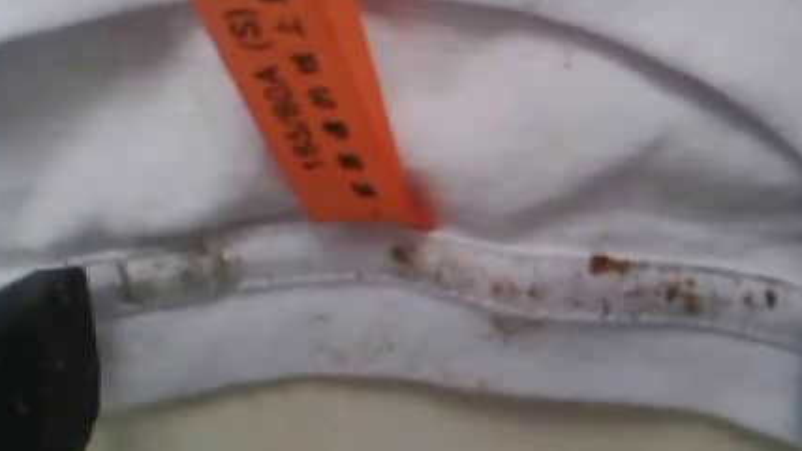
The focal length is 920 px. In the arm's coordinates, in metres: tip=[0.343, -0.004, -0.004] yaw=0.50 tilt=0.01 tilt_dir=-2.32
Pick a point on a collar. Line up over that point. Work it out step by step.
Collar: at (647, 320)
Going straight down, the gripper lands at: (467, 291)
Error right in the image: about 0.025 m
Error up in the image: about -0.004 m
Image right, in the arm's axes = (cos(yaw), sin(yaw)) = (cos(0.50), sin(0.50)) = (0.878, 0.479)
Image up, in the arm's axes = (-sin(yaw), cos(yaw)) = (-0.479, 0.878)
Move = error right * image right + error up * image up = 0.025 * (0.878, 0.479) + (-0.004) * (-0.479, 0.878) = (0.024, 0.008) m
Target = tip + move = (0.343, -0.004) + (0.024, 0.008) = (0.367, 0.004) m
Length of the move = sqrt(0.024^2 + 0.008^2) = 0.025 m
Lined up already (within 0.02 m)? 0.025 >= 0.02, so no
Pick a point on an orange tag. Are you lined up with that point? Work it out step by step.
Orange tag: at (299, 57)
Going straight down, the gripper lands at: (467, 291)
Error right in the image: about -0.021 m
Error up in the image: about 0.037 m
Image right, in the arm's axes = (cos(yaw), sin(yaw)) = (cos(0.50), sin(0.50)) = (0.878, 0.479)
Image up, in the arm's axes = (-sin(yaw), cos(yaw)) = (-0.479, 0.878)
Move = error right * image right + error up * image up = -0.021 * (0.878, 0.479) + 0.037 * (-0.479, 0.878) = (-0.036, 0.022) m
Target = tip + move = (0.343, -0.004) + (-0.036, 0.022) = (0.307, 0.018) m
Length of the move = sqrt((-0.036)^2 + 0.022^2) = 0.042 m
Lined up (within 0.02 m)? 0.042 >= 0.02, so no
